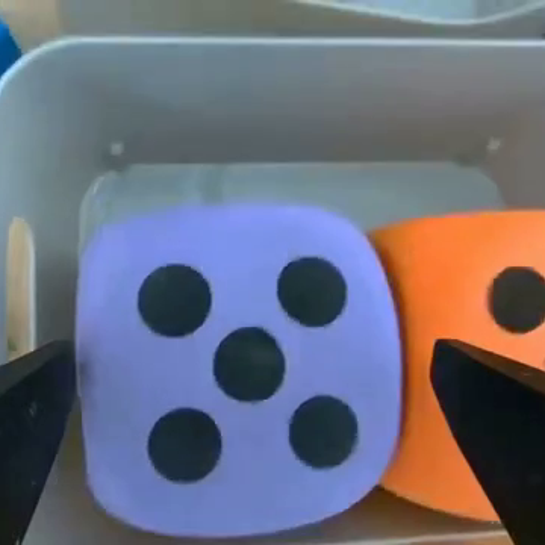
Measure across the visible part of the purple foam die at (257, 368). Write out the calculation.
Real size ≈ 7.4 cm
Endpoints: (80, 379), (399, 360)
Size in the image = √((399 - 80)² + (379 - 360)²) = 320 px
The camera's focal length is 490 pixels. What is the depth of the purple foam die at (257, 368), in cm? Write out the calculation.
Depth = focal length · real size / size in the image = 490 · 7.4 / 320 = 11.3 cm
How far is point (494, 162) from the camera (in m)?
0.199
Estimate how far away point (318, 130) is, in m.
0.170
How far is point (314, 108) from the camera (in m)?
0.153
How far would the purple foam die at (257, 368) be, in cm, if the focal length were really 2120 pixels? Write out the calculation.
Depth = focal length · real size / size in the image = 2120 · 7.4 / 320 = 49.0 cm
